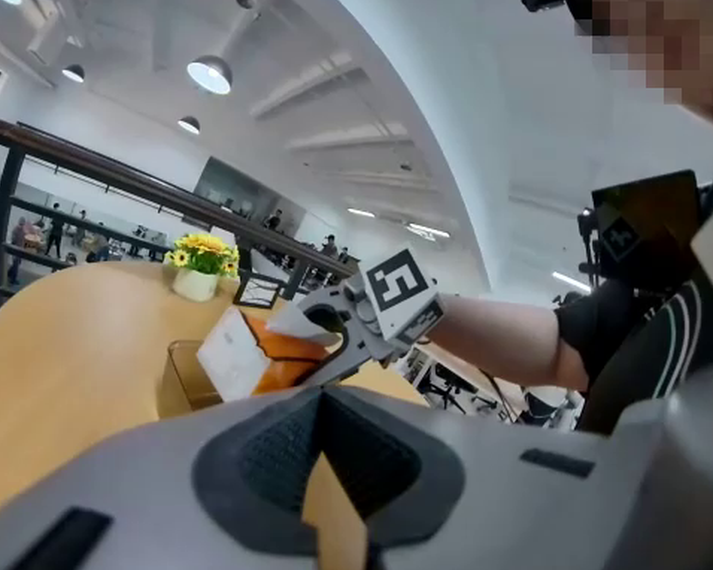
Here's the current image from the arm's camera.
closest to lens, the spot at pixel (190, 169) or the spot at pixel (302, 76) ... the spot at pixel (302, 76)
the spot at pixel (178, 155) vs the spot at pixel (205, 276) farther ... the spot at pixel (178, 155)
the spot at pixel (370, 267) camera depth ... 0.8 feet
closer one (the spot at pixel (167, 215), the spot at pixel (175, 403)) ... the spot at pixel (175, 403)
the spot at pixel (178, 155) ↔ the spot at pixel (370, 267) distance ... 20.6 feet
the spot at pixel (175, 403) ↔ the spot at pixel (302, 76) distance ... 14.0 feet
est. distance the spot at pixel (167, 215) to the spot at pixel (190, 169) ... 4.2 feet
